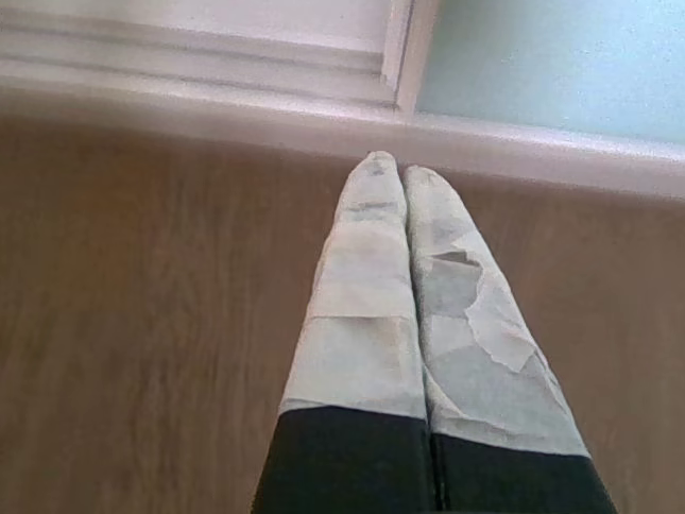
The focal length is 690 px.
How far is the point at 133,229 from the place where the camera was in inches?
30.53

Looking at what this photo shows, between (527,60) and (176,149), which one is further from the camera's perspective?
(176,149)

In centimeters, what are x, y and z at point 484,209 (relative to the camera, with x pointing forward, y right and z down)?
(83.0, 17.3, -5.9)

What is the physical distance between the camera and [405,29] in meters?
0.67

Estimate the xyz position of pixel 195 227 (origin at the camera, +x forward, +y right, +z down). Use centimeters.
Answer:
(78.3, -17.2, -3.4)

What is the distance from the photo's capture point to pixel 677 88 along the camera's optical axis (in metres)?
0.66

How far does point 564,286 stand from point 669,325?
0.13 meters

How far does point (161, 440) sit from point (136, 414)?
0.125 feet

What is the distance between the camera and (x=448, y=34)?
0.63 m

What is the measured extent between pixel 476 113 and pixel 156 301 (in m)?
0.41

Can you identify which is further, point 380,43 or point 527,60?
point 380,43

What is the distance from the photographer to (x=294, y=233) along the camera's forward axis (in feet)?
2.60

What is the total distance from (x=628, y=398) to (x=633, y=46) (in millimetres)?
378

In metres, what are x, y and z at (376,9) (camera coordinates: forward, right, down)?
(0.815, 0.040, -0.305)

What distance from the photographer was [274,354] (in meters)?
0.73

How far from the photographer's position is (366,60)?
0.80m

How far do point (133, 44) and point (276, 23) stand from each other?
6.78 inches

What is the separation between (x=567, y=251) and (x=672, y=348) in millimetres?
160

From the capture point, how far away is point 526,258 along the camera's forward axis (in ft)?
2.67

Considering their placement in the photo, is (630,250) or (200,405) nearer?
(200,405)

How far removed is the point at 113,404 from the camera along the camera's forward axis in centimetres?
70.3
